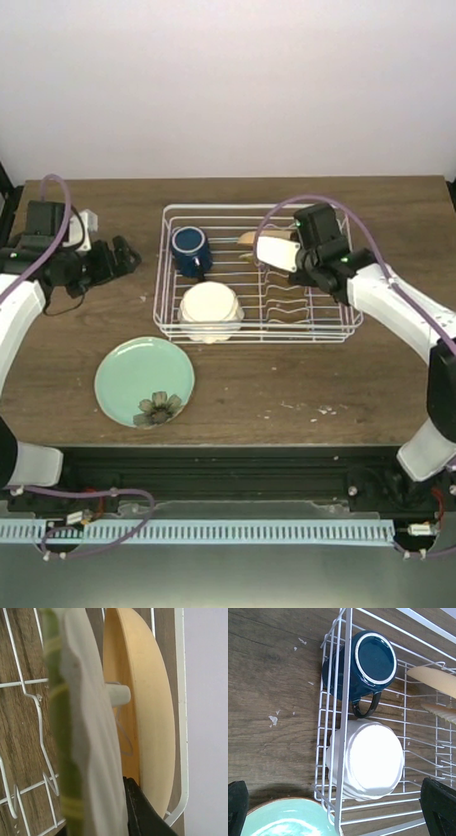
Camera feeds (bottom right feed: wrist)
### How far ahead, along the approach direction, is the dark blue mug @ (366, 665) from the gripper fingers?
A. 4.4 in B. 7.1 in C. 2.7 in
B

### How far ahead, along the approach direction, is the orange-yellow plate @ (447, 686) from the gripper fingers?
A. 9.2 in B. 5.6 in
A

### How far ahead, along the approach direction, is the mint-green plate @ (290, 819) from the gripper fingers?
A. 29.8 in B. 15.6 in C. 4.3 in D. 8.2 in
C

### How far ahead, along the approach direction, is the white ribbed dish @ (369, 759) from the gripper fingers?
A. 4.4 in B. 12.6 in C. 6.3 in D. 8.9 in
C

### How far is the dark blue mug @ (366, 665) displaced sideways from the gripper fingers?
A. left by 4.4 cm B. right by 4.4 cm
B

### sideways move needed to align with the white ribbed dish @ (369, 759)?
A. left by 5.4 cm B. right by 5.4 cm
B

